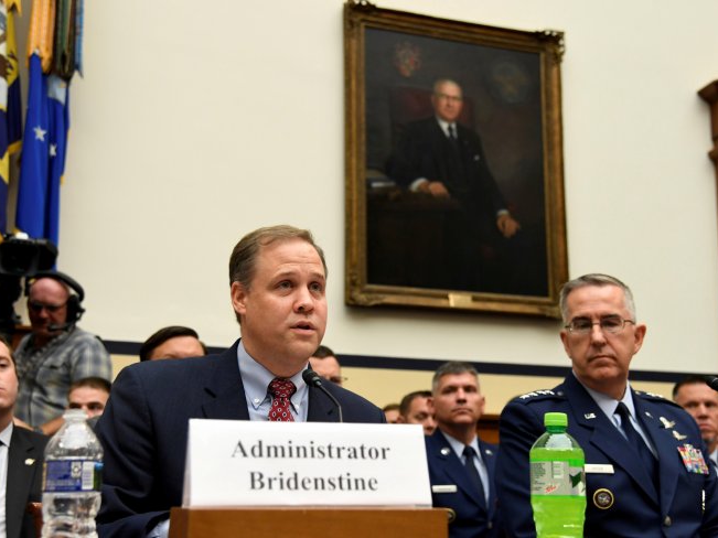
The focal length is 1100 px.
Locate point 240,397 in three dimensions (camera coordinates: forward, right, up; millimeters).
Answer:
(2745, -295, -321)

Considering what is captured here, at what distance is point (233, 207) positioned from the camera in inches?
297

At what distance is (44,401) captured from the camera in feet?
18.3

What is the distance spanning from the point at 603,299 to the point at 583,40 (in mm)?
5627

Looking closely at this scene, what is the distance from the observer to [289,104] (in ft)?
25.7

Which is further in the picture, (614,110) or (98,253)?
(614,110)

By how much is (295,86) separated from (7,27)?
6.58 ft

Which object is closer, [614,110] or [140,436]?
[140,436]

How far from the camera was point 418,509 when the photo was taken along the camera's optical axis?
205 centimetres

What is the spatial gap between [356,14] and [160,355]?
4.04 metres

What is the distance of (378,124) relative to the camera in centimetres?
800

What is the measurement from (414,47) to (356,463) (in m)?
6.43

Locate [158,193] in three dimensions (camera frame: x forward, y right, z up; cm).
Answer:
(735, -134, 50)

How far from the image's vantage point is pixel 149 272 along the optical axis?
724cm

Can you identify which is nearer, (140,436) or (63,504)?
(63,504)

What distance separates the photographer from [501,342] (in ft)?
26.6

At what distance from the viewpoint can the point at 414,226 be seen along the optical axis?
7.97 meters

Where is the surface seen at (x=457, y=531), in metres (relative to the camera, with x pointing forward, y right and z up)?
(5.38, 0.48, -1.29)

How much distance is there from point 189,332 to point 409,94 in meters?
3.77

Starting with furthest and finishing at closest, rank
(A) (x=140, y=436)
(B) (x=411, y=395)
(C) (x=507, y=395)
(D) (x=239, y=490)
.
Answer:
1. (C) (x=507, y=395)
2. (B) (x=411, y=395)
3. (A) (x=140, y=436)
4. (D) (x=239, y=490)

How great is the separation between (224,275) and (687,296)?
3.71 meters

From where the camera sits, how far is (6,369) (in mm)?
4424

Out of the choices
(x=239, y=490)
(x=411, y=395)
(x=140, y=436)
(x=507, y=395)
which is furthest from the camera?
(x=507, y=395)
